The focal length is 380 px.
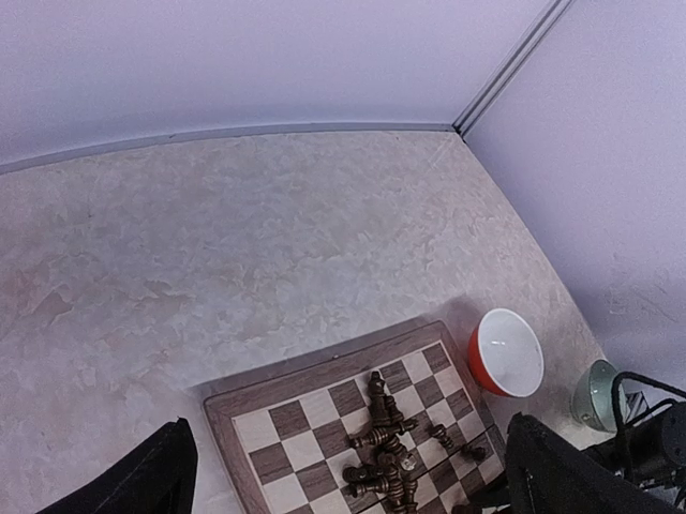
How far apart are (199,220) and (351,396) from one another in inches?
9.90

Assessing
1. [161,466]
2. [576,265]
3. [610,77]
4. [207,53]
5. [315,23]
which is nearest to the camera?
[161,466]

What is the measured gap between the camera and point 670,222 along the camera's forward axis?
0.514 metres

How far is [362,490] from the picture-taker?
28.6cm

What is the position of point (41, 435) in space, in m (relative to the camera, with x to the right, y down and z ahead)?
(-0.258, 0.151, 0.224)

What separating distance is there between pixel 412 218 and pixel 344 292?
185 mm

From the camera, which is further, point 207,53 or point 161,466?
point 207,53

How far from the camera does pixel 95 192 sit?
36.6cm

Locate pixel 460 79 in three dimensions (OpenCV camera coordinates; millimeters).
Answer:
(236, -362, 689)

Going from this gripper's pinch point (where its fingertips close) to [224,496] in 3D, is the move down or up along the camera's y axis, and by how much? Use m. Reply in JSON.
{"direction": "down", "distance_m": 0.154}

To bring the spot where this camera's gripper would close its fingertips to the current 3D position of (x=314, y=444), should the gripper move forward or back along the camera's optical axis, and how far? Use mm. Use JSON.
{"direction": "forward", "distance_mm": 211}

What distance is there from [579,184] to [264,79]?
621mm

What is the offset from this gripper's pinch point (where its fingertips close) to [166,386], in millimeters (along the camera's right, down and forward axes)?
(-161, 65, 208)

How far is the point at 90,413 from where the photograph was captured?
0.842 feet

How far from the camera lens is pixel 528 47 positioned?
25.19 inches

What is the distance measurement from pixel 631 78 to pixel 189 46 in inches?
28.94

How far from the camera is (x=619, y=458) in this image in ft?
0.839

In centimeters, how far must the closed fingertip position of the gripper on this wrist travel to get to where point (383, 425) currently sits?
25.5

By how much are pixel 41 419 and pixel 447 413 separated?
40.0 cm

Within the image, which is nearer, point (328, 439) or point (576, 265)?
point (328, 439)

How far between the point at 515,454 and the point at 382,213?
1.515 ft

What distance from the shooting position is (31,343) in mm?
259

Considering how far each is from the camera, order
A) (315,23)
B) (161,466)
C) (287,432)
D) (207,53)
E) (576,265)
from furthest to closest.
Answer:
(576,265), (315,23), (207,53), (287,432), (161,466)

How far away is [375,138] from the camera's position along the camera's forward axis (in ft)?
2.083

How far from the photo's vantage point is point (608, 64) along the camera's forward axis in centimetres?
53.4

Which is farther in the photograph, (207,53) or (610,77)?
(610,77)

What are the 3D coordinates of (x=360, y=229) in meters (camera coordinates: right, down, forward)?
(0.022, -0.037, 0.502)
